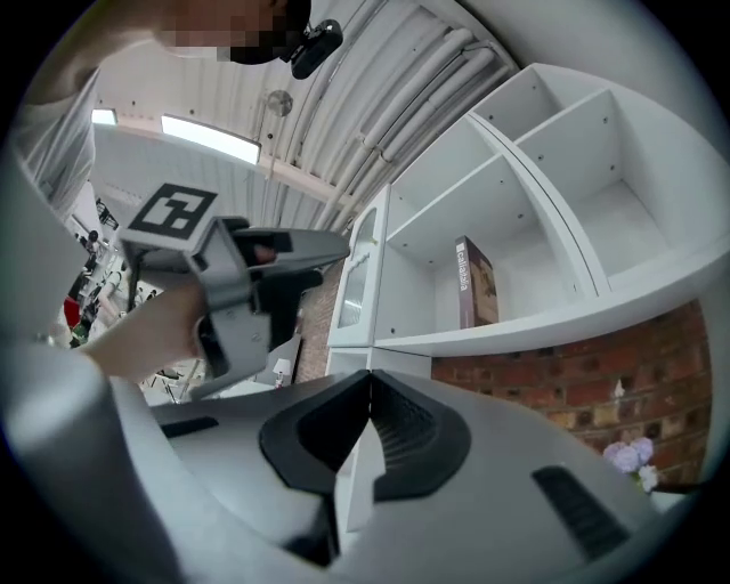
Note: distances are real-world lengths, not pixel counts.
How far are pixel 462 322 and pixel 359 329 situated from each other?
0.25 m

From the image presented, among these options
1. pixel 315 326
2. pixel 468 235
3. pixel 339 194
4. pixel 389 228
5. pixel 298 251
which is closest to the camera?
pixel 298 251

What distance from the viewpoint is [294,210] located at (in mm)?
2127

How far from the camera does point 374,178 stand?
1.21 metres

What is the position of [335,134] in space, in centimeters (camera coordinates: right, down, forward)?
(-28.2, -138.1, 122.1)

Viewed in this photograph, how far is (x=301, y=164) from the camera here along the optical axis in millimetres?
1520

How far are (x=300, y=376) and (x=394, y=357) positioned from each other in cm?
215.3

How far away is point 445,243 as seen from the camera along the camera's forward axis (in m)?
0.49

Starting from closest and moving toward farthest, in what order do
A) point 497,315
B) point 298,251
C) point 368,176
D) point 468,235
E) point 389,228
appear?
point 298,251 → point 497,315 → point 468,235 → point 389,228 → point 368,176

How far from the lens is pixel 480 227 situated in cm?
40.4

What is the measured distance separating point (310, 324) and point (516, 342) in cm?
249.9

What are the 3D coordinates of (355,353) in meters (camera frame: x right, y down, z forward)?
(-0.034, 0.180, 0.461)

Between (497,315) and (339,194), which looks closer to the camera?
(497,315)

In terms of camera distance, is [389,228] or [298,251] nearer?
[298,251]

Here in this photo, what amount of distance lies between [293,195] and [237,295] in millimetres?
2307

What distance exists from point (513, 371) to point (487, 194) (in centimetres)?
44.0

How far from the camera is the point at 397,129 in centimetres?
108.4

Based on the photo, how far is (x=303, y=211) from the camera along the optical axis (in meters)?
2.13

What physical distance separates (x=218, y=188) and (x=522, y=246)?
10.437ft

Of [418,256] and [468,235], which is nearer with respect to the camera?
[468,235]

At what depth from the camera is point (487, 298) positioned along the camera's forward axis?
353mm

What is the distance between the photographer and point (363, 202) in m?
1.48

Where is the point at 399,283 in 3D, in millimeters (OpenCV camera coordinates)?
(96, -15, 507)
